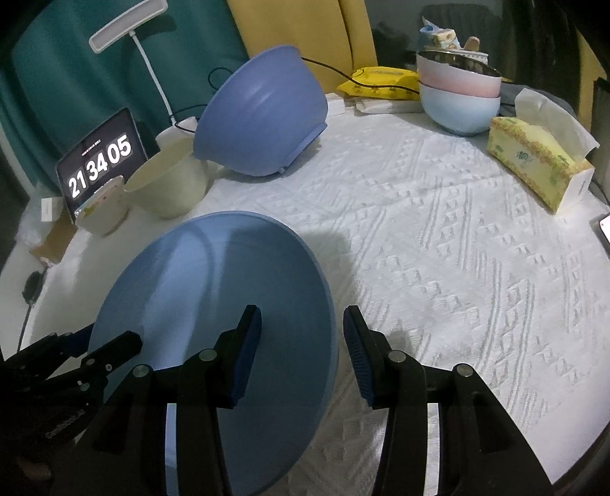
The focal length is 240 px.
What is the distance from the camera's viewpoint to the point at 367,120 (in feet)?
1.019

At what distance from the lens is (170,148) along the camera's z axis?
0.907ft

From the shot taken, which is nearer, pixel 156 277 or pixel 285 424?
pixel 285 424

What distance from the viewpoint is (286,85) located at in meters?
0.163

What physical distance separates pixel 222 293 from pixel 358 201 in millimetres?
135

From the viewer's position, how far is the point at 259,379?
4.57 inches

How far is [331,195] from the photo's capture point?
0.699ft

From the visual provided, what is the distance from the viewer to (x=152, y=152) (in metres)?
0.443

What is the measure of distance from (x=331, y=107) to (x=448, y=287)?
34.3 centimetres

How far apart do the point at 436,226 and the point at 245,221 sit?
0.143 metres

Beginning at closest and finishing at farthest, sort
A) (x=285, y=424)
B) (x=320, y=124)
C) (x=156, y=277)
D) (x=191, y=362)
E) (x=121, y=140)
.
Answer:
(x=191, y=362)
(x=285, y=424)
(x=156, y=277)
(x=320, y=124)
(x=121, y=140)

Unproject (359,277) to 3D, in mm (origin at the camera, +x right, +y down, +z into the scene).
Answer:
(38, 19, 151)

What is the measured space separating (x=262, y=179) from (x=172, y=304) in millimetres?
172

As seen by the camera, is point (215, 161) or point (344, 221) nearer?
point (344, 221)

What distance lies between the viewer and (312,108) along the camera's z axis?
0.185 meters

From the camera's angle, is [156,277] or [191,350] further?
[156,277]

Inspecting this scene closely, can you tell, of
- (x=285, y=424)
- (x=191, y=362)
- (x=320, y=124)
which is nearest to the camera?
(x=191, y=362)

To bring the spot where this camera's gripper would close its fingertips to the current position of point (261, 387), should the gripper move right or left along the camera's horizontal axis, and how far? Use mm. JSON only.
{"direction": "left", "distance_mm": 24}

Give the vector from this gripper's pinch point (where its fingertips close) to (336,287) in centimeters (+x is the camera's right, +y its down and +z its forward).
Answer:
(2.1, -1.2, 2.2)

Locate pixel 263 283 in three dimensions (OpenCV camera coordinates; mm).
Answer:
(-25, 22, 148)

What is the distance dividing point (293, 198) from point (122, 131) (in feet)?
1.413

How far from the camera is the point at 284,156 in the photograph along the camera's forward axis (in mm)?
208

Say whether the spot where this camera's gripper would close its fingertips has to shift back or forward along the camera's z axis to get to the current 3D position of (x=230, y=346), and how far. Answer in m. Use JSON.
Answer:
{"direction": "back", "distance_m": 0.045}

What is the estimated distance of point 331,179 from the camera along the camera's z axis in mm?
229

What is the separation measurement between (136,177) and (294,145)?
0.227 meters

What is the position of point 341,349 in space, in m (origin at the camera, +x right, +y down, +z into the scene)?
(0.023, 0.056, 0.124)

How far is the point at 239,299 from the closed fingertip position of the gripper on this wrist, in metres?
0.048
